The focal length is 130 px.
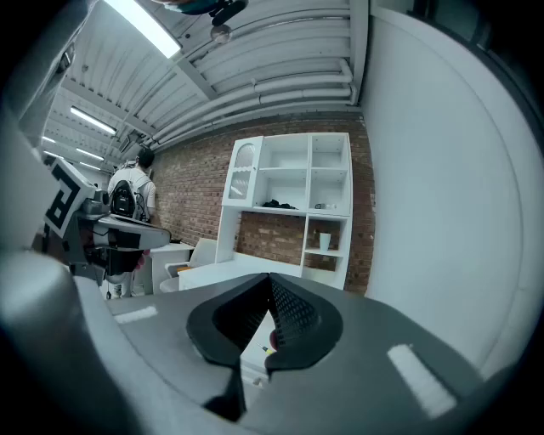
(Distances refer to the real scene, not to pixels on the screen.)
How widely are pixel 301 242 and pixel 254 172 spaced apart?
2.445ft

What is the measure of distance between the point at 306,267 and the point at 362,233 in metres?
0.596

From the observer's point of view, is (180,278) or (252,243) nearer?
(180,278)

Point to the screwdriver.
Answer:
[263,348]

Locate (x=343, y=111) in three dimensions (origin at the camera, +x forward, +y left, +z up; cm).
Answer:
(121.7, -90.1, 125.6)

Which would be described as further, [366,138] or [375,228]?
[366,138]

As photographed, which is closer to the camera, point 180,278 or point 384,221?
point 180,278

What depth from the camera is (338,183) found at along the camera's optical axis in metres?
1.052

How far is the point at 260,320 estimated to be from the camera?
0.295ft

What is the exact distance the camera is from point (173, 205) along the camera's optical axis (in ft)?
6.132

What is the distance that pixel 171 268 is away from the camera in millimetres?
1125

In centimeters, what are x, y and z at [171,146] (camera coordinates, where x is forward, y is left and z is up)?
(229.8, 224.7, 151.6)

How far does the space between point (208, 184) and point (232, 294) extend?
1.842 meters

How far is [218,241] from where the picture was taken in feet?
3.526

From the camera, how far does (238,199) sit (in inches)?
41.39

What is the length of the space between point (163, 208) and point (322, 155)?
2.649 meters

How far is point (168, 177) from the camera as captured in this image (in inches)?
81.57

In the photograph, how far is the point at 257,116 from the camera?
5.170ft
